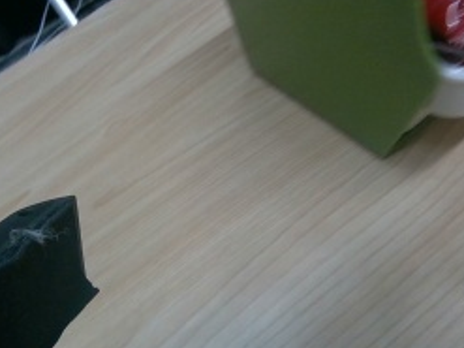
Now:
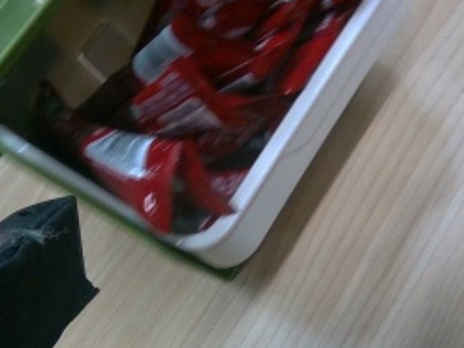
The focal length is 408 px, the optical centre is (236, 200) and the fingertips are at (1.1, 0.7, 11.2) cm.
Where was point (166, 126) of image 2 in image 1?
out of view
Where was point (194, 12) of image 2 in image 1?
out of view
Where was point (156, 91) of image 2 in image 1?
out of view
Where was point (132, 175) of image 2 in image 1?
out of view
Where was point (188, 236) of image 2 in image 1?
[448, 64]
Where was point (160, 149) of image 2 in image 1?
out of view
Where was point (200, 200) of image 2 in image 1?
out of view
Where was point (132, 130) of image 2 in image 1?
out of view
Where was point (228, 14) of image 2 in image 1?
out of view
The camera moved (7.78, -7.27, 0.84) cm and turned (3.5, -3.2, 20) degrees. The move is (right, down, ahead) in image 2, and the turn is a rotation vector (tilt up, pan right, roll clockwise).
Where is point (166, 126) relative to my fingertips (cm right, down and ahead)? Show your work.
In image 1: out of view, so can't triangulate
Estimated depth ~ 13.9 cm
Right of the camera = (x - centre x) * depth / focal length = (166 - 236) * 13.9 / 408 = -2.4 cm
Down from the camera = (y - centre y) * depth / focal length = (126 - 200) * 13.9 / 408 = -2.5 cm
Offset = (right, down, depth) - fingertips = (-2.4, -2.5, 13.9) - (1.1, 0.7, 11.2) = (-3.5, -3.2, 2.7) cm
Between the fingers? no
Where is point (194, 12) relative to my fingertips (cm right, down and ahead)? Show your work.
In image 1: out of view, so can't triangulate
Estimated depth ~ 14.4 cm
Right of the camera = (x - centre x) * depth / focal length = (194 - 236) * 14.4 / 408 = -1.5 cm
Down from the camera = (y - centre y) * depth / focal length = (12 - 200) * 14.4 / 408 = -6.6 cm
Offset = (right, down, depth) - fingertips = (-1.5, -6.6, 14.4) - (1.1, 0.7, 11.2) = (-2.6, -7.3, 3.2) cm
Between the fingers? no
